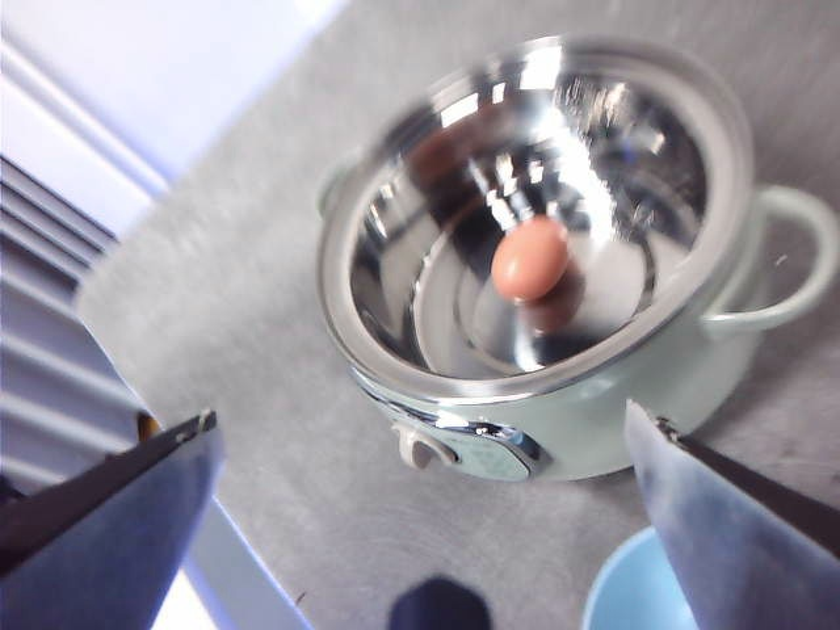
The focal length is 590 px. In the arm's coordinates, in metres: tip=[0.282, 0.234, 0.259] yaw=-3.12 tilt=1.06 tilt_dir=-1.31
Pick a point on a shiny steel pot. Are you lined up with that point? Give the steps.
Shiny steel pot: at (608, 137)
Where the gripper would land if lowered straight down: (590, 597)
Error right in the picture ≈ 0.059 m
Error up in the picture ≈ 0.241 m
Picture right, in the arm's axes = (cos(yaw), sin(yaw)) = (cos(-3.12), sin(-3.12)) = (-1.000, -0.022)
Picture up, in the arm's axes = (-sin(yaw), cos(yaw)) = (0.022, -1.000)
Move = error right * picture right + error up * picture up = 0.059 * (-1.000, -0.022) + 0.241 * (0.022, -1.000) = (-0.054, -0.242) m
Target = tip + move = (0.282, 0.234) + (-0.054, -0.242) = (0.228, -0.008) m
Length of the move = sqrt((-0.054)^2 + (-0.242)^2) = 0.248 m
Lined up (within 0.02 m)? 0.248 >= 0.02, so no
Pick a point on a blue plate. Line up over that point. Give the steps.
Blue plate: at (637, 593)
Where the gripper would land if lowered straight down: (590, 597)
Error right in the picture ≈ 0.019 m
Error up in the picture ≈ 0.005 m
Picture right, in the arm's axes = (cos(yaw), sin(yaw)) = (cos(-3.12), sin(-3.12)) = (-1.000, -0.022)
Picture up, in the arm's axes = (-sin(yaw), cos(yaw)) = (0.022, -1.000)
Move = error right * picture right + error up * picture up = 0.019 * (-1.000, -0.022) + 0.005 * (0.022, -1.000) = (-0.019, -0.005) m
Target = tip + move = (0.282, 0.234) + (-0.019, -0.005) = (0.263, 0.229) m
Length of the move = sqrt((-0.019)^2 + (-0.005)^2) = 0.01965 m
Lined up before the move (within 0.02 m)? 0.01965 < 0.02, so yes
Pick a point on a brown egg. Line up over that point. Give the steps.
Brown egg: at (532, 255)
Where the gripper would land if lowered straight down: (590, 597)
Error right in the picture ≈ 0.002 m
Error up in the picture ≈ 0.180 m
Picture right, in the arm's axes = (cos(yaw), sin(yaw)) = (cos(-3.12), sin(-3.12)) = (-1.000, -0.022)
Picture up, in the arm's axes = (-sin(yaw), cos(yaw)) = (0.022, -1.000)
Move = error right * picture right + error up * picture up = 0.002 * (-1.000, -0.022) + 0.180 * (0.022, -1.000) = (0.002, -0.180) m
Target = tip + move = (0.282, 0.234) + (0.002, -0.180) = (0.284, 0.054) m
Length of the move = sqrt(0.002^2 + (-0.180)^2) = 0.180 m
Lined up before the move (within 0.02 m)? 0.180 >= 0.02, so no
